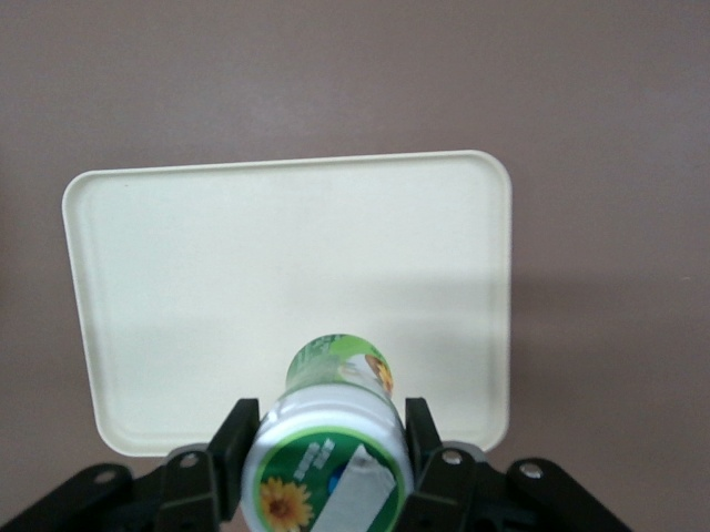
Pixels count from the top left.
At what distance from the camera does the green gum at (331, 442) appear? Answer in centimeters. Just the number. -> 12.6
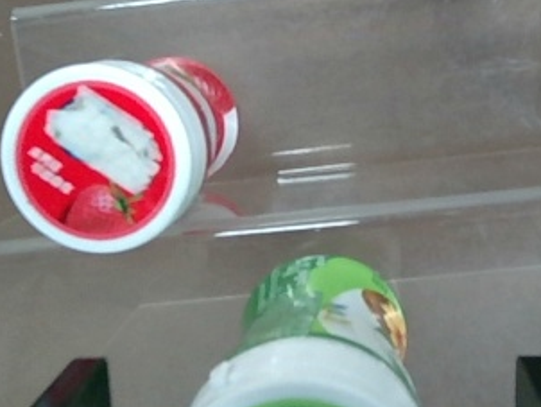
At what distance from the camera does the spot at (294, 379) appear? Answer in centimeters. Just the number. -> 14.3
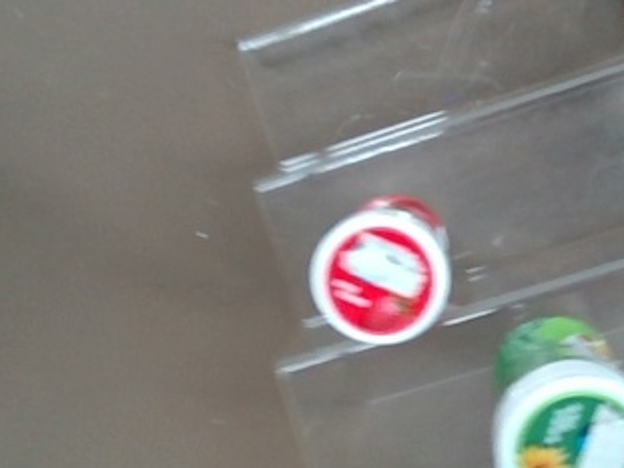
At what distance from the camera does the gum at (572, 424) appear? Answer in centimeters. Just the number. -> 24.6
